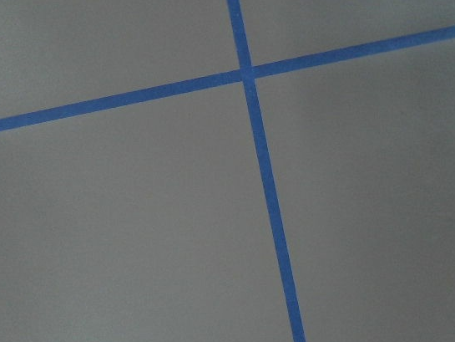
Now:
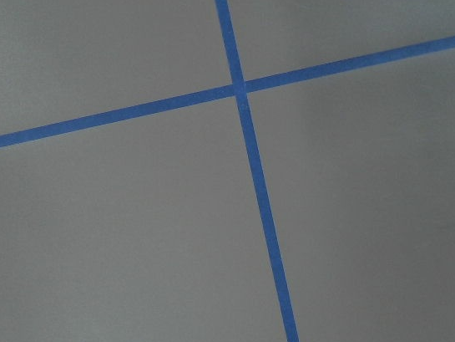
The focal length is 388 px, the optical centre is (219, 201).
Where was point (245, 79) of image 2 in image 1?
[253, 64]
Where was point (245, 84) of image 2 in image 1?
[253, 70]
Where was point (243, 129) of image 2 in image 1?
[250, 116]
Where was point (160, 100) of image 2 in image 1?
[165, 85]
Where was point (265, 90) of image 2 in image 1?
[273, 76]
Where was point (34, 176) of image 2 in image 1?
[34, 161]
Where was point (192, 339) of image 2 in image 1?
[195, 331]
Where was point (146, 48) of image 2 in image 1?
[151, 31]
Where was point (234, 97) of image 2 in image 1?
[241, 82]
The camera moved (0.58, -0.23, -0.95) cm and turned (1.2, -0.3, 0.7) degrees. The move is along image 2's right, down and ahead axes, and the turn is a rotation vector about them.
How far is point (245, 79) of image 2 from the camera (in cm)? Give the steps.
In image 1: (253, 64)
Lens distortion: small
Without the rotation = (253, 64) rotated by (-1.2, 0.3, -0.7) degrees = (253, 73)
Disparity in x = 253 − 245 = 8 px, too small to triangulate
Depth ≈ 32.9 cm
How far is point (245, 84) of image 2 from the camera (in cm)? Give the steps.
In image 1: (253, 70)
Lens distortion: small
Without the rotation = (253, 70) rotated by (-1.2, 0.3, -0.7) degrees = (253, 79)
Disparity in x = 253 − 245 = 8 px, too small to triangulate
Depth ≈ 32.9 cm
